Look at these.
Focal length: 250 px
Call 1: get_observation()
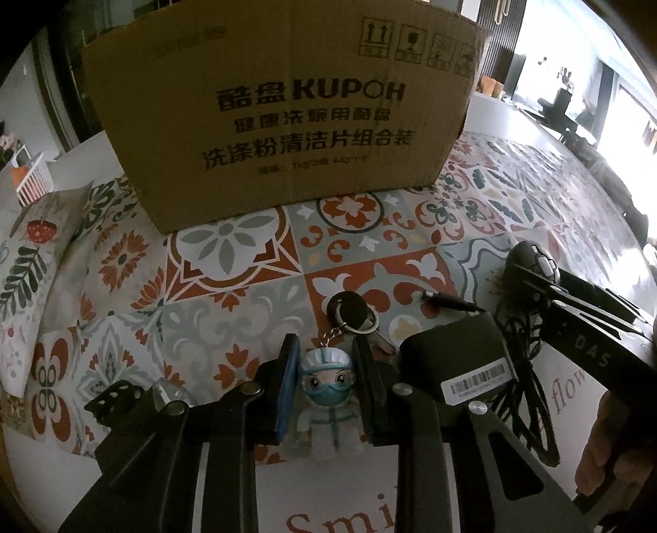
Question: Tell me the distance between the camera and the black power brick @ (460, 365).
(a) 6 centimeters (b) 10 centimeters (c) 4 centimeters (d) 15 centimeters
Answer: b

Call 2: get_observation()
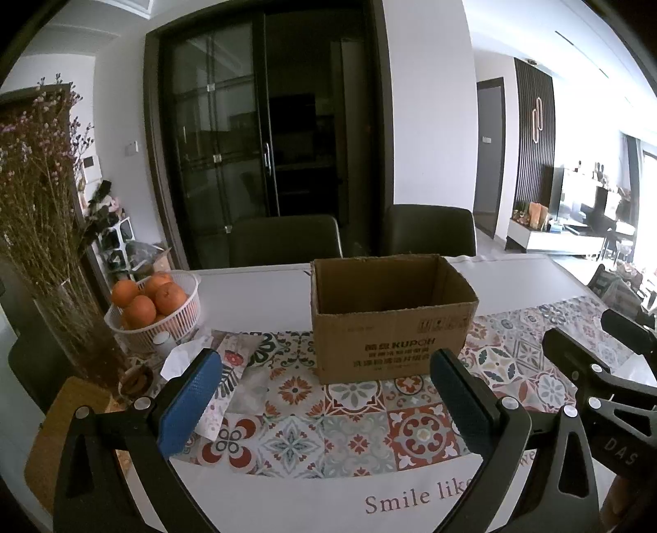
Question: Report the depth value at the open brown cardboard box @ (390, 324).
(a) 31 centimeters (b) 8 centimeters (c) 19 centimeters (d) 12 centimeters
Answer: a

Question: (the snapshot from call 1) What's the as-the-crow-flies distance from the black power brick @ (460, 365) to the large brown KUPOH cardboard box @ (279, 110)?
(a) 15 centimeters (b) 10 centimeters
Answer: a

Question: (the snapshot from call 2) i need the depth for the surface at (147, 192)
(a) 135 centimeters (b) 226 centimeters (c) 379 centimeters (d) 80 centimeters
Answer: a

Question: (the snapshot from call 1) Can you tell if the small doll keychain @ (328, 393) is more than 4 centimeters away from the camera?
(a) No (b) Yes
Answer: b

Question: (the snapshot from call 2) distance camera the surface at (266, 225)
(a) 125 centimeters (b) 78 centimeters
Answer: b

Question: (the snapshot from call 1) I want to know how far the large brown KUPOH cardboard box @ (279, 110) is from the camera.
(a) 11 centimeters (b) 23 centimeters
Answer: a

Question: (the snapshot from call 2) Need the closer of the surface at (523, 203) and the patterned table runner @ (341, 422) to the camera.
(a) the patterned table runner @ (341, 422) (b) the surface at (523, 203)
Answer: a

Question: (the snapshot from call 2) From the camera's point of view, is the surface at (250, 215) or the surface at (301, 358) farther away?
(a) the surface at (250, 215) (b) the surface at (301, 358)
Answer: a

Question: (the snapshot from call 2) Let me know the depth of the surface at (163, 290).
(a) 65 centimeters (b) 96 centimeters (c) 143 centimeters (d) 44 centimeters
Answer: d

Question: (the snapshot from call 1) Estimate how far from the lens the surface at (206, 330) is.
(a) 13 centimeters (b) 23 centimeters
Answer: a

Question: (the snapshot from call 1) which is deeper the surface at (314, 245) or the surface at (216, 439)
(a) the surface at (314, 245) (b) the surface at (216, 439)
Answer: a

